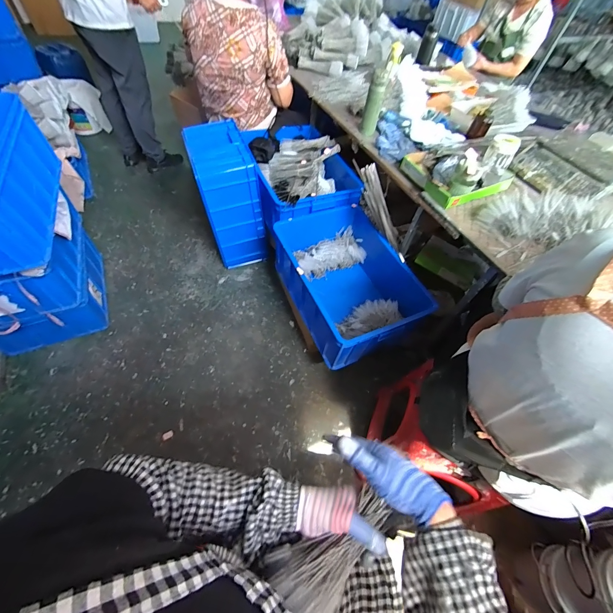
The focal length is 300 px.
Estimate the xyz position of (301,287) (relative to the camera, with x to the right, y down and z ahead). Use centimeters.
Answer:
(-2.1, -7.2, 112.5)

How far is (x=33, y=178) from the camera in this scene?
0.915 meters

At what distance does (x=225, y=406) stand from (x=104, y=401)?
0.458 m

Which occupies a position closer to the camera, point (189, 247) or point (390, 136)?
point (390, 136)

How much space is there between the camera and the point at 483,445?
0.597m

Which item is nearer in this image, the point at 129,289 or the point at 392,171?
the point at 392,171

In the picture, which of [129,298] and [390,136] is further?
[129,298]

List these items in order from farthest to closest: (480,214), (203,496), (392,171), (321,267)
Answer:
(321,267)
(392,171)
(480,214)
(203,496)

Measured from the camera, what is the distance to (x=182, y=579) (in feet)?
0.713

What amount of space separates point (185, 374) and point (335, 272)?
0.784 meters

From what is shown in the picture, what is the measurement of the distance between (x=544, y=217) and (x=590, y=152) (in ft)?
1.168

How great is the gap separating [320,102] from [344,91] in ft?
0.406

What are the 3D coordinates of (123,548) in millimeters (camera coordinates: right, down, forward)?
(-119, 158, 194)

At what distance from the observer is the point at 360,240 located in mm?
1310

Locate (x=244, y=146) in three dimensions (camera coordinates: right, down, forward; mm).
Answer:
(-250, -645, 1205)

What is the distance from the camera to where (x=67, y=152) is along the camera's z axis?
1526 millimetres

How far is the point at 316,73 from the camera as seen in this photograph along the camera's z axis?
1.434m

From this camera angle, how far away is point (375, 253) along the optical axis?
133.3 centimetres

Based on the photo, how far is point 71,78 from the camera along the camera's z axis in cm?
185.8

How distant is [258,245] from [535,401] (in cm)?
129.3

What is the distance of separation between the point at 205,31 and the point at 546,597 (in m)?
2.168

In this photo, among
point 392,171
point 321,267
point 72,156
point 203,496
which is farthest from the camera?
point 72,156

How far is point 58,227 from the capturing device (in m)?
1.043
